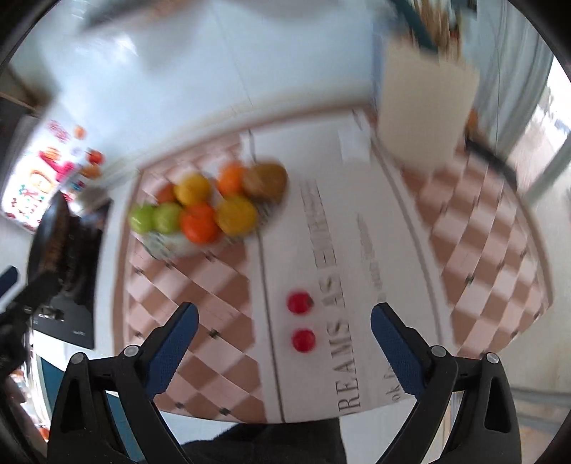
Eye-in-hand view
<question>From the viewpoint of this shot, is the oval floral plate at pixel (168, 246) under 15 cm away? Return a boolean.</question>
<answer>False</answer>
<question>what is distance between the oval floral plate at pixel (168, 246) and the brownish fruit at pixel (269, 180)
Roughly is fine.</question>
<answer>22 cm.</answer>
<question>How far away from the viewer does the brownish fruit at pixel (269, 180) sit? Roughly is fine.</question>
<answer>28 cm.</answer>
<question>Work out how far the surface at (118, 226) is from the camera's viewpoint. Roughly is fine.</question>
<answer>42 cm.</answer>
<question>Check which of the surface at (446, 121) and the surface at (404, 369) is farther from the camera.</question>
<answer>The surface at (446, 121).</answer>
<question>If I drew a straight line from the surface at (404, 369) to the surface at (118, 226), how long would it be? Roughly is fine.</question>
<answer>58 cm.</answer>
